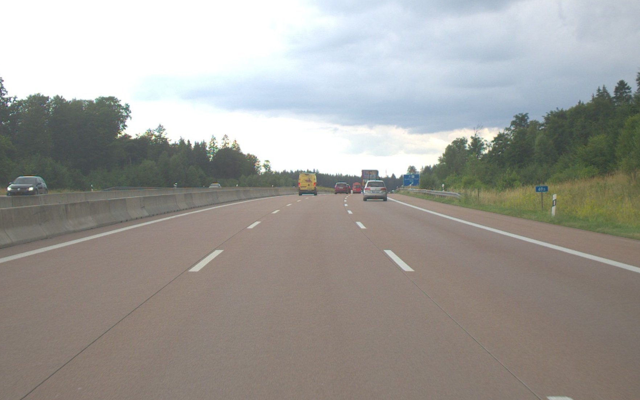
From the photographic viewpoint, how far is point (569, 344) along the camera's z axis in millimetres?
11523

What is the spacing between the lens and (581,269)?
2081 cm

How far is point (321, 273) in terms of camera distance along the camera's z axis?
19539 millimetres

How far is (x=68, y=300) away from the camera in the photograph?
15.1 meters

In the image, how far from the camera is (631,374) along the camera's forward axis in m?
9.83

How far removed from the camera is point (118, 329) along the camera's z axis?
486 inches

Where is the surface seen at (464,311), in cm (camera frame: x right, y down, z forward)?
(165, 127, 1421)

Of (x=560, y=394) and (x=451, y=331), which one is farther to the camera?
(x=451, y=331)

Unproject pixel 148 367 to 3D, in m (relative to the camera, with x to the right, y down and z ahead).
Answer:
(-1.36, 1.33, 9.88)

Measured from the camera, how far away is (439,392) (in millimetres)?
8871

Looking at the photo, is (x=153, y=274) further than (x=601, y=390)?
Yes

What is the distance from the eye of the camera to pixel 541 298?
16.0m

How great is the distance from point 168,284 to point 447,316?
5.14 metres

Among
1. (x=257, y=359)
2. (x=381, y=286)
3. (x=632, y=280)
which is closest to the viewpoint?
(x=257, y=359)

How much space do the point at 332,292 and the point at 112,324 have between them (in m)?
4.42

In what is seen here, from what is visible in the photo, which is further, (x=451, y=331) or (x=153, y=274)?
(x=153, y=274)

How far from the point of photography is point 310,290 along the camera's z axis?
16853mm

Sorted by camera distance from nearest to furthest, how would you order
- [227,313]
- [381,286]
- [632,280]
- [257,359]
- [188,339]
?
[257,359], [188,339], [227,313], [381,286], [632,280]

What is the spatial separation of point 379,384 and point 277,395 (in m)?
0.95

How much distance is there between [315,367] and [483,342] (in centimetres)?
219

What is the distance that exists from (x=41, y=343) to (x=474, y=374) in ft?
13.3

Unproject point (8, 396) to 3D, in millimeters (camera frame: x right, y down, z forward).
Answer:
(-2129, 1337, 8487)

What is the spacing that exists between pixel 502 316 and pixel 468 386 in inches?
187
